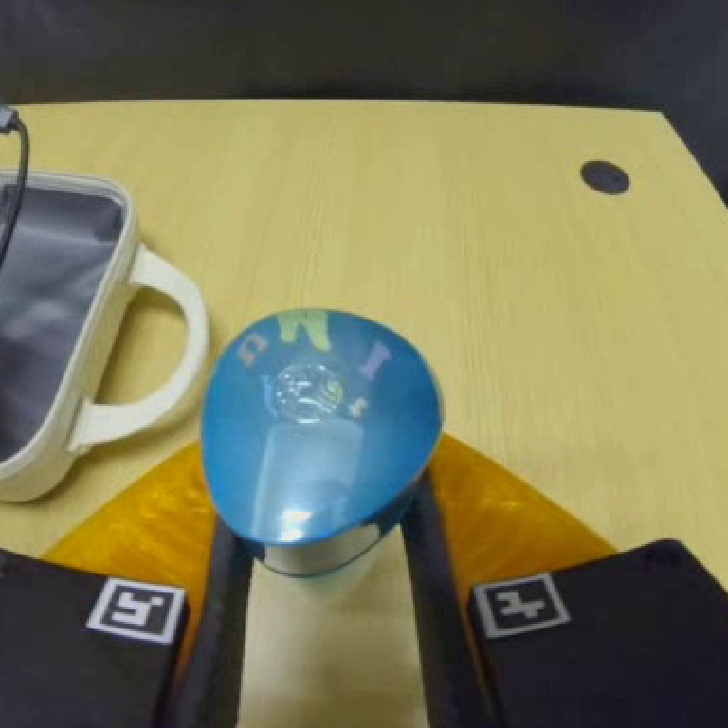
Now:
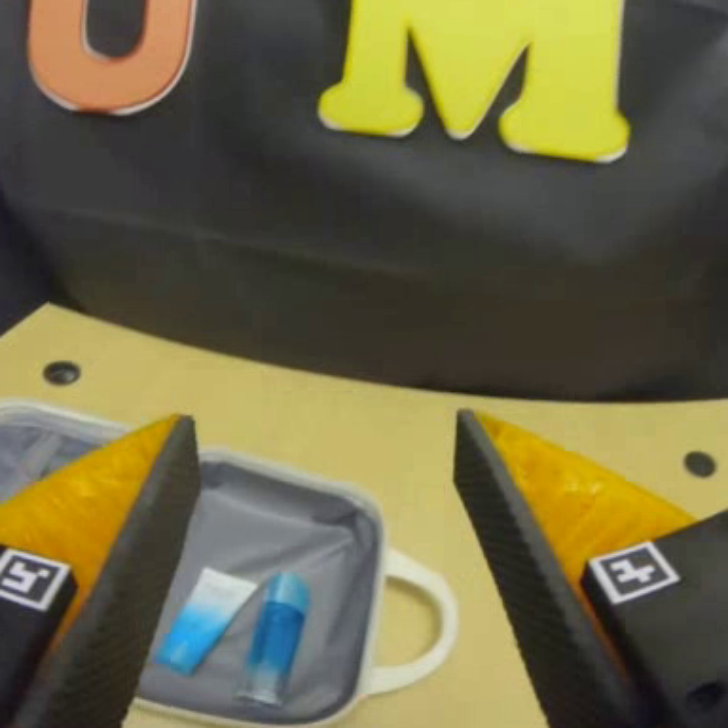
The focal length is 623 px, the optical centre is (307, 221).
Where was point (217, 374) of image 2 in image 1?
[32, 116]
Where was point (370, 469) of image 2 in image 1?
[161, 182]
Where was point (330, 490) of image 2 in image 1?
[97, 191]
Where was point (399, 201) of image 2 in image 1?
out of view
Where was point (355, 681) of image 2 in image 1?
[70, 389]
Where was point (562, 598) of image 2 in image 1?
on the gripper
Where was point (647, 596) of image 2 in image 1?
on the gripper
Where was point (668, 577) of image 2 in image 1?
on the gripper
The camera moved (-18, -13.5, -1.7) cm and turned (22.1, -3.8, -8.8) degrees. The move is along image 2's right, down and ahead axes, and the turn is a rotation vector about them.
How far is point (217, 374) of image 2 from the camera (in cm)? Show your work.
Same point in image 1: (32, 116)
Lens distortion: too large to triangulate
Estimated depth ≈ 78.2 cm
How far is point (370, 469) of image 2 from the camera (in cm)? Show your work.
Same point in image 1: (161, 182)
Lens distortion: too large to triangulate
Estimated depth ≈ 61.4 cm
